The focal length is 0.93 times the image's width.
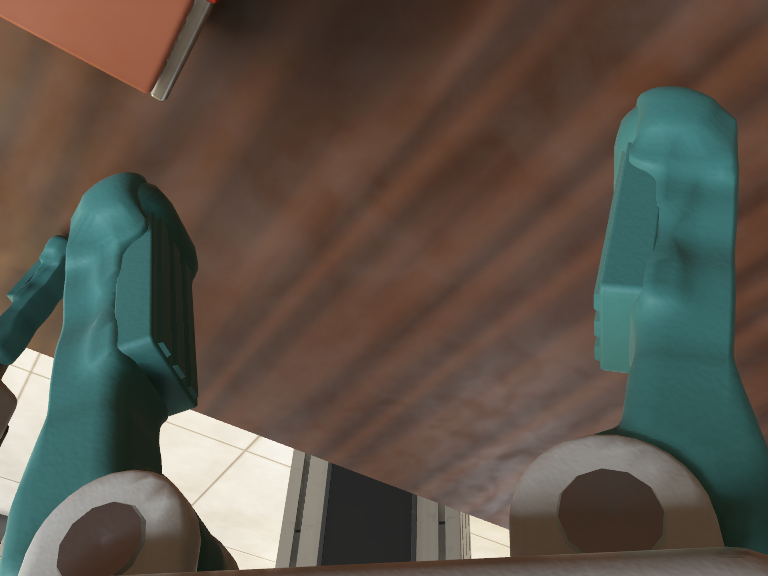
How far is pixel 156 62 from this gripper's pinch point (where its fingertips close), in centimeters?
12.7

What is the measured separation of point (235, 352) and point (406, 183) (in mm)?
157

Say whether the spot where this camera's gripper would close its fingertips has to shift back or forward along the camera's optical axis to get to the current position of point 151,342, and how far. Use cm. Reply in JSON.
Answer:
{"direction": "back", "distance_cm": 2.7}

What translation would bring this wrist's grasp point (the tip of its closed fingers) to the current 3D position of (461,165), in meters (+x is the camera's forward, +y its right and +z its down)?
(0.194, 0.033, -0.036)

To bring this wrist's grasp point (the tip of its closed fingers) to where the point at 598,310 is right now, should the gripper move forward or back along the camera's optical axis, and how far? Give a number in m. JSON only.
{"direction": "back", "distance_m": 0.034}

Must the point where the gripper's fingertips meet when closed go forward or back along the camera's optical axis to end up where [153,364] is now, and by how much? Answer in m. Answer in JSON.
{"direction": "back", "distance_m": 0.024}

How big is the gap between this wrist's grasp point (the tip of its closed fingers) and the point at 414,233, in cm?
22.4

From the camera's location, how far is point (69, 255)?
0.111 meters

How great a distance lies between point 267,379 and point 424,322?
108mm

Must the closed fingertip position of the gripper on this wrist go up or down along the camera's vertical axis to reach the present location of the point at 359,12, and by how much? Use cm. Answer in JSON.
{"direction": "up", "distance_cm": 8.6}

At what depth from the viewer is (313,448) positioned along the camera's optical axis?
483 mm

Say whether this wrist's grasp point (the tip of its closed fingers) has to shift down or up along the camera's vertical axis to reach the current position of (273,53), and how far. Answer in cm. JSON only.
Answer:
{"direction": "up", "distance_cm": 7.5}

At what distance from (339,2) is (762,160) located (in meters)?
0.191

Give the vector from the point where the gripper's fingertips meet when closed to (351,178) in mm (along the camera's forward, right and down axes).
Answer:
(202, -16, -32)

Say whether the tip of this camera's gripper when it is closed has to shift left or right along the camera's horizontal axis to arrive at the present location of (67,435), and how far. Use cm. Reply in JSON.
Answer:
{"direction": "left", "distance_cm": 3.9}

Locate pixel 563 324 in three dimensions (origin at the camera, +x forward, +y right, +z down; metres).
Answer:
(0.386, 0.097, 0.020)

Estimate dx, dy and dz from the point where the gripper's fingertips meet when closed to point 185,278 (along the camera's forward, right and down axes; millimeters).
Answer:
(-1, -34, 16)

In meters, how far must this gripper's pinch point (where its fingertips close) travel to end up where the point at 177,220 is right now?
0.037

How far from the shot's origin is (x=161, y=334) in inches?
3.84

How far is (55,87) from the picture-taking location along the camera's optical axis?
0.298 metres
